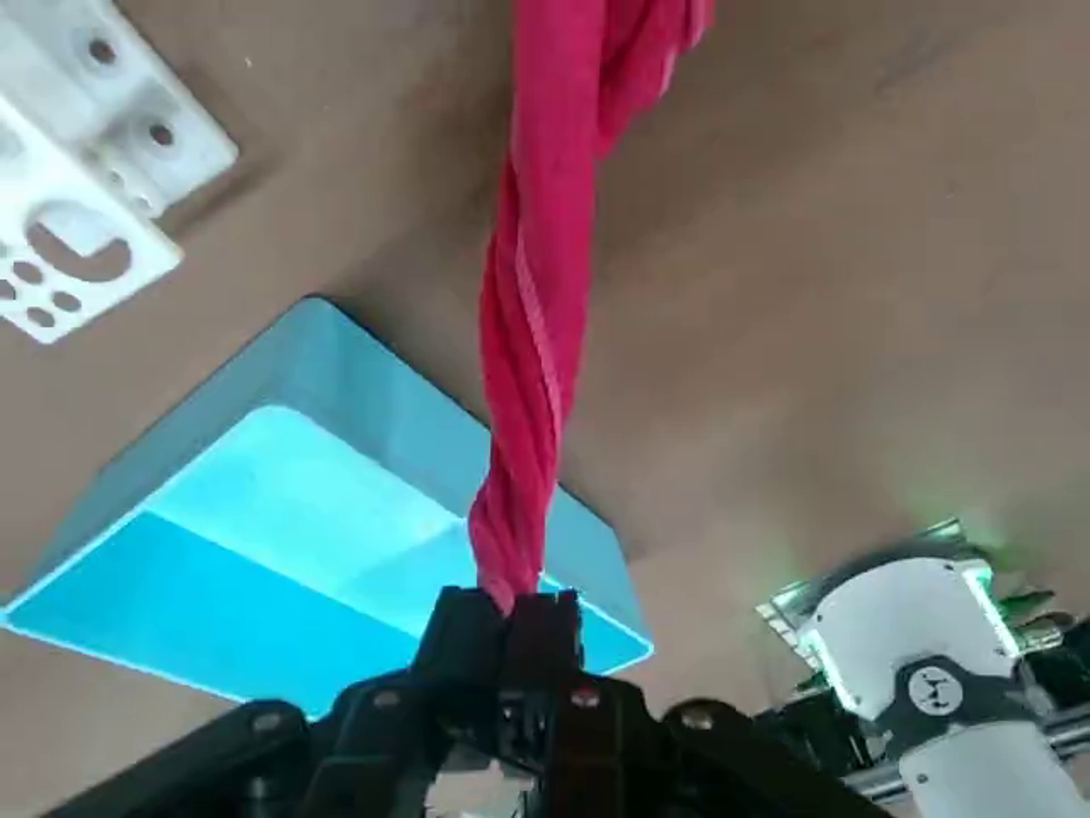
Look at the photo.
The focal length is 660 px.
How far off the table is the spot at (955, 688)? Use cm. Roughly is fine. Approx. 12 cm
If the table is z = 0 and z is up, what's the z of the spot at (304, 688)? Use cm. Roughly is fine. Approx. 8 cm
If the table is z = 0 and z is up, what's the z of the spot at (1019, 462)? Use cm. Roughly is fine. Approx. 0 cm
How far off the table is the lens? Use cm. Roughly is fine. Approx. 31 cm
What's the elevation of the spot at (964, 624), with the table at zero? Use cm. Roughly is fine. Approx. 8 cm
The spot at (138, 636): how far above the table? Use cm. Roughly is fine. Approx. 9 cm
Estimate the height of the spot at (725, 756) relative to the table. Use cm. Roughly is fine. Approx. 28 cm
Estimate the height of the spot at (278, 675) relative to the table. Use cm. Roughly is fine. Approx. 8 cm
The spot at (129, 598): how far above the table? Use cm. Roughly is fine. Approx. 7 cm
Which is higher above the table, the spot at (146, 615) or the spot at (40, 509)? The spot at (146, 615)
